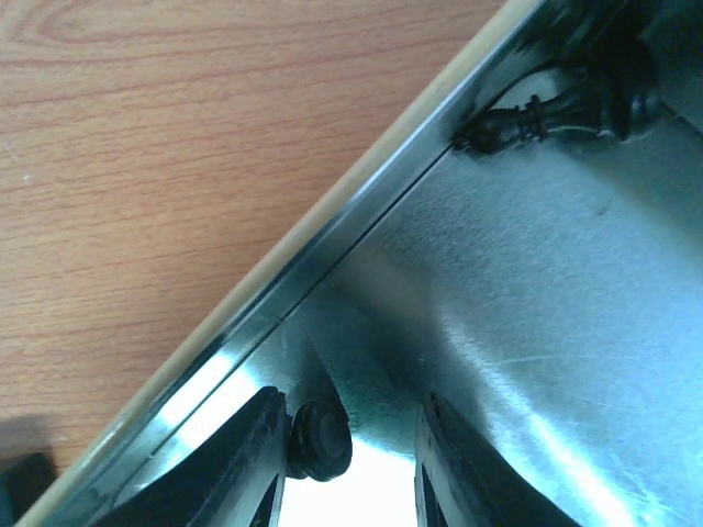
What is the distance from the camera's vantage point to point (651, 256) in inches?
3.78

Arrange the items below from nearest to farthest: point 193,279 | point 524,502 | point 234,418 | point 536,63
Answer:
point 524,502
point 234,418
point 536,63
point 193,279

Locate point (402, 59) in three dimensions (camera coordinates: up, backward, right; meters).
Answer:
(0.051, -0.107, 0.013)

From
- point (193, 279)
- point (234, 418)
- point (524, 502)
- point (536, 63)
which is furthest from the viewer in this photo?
point (193, 279)

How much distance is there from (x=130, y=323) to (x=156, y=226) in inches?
1.14

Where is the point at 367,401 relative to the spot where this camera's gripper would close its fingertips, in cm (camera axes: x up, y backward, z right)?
(-0.3, -1.3, 0.3)

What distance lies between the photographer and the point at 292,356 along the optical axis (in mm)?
112

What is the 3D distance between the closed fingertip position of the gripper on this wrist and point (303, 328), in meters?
0.026

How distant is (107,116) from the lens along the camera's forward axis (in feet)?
0.401

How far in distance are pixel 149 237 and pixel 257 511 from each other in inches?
3.09

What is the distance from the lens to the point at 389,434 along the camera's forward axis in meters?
0.108

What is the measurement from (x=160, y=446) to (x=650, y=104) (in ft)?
0.461

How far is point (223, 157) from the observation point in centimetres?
11.6

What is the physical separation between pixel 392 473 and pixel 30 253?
122mm

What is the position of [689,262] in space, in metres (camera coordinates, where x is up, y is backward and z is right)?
(0.000, -0.095, 0.075)

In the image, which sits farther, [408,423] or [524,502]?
[408,423]

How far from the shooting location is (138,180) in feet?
0.396

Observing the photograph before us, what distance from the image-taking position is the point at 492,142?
0.307 ft

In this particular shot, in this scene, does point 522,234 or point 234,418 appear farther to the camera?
point 522,234

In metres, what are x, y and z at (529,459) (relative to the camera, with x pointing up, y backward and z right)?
(-0.048, -0.102, 0.043)

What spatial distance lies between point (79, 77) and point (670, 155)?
0.511 feet

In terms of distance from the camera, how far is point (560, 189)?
99 millimetres

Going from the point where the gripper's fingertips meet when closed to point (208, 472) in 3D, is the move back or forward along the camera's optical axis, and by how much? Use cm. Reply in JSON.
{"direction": "back", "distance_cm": 3.9}

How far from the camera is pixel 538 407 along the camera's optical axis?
0.334 ft

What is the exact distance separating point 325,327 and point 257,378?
2.3 centimetres

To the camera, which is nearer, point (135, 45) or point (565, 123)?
point (565, 123)

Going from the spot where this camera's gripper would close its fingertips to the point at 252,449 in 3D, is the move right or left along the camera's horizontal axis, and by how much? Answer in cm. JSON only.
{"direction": "left", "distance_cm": 1.7}
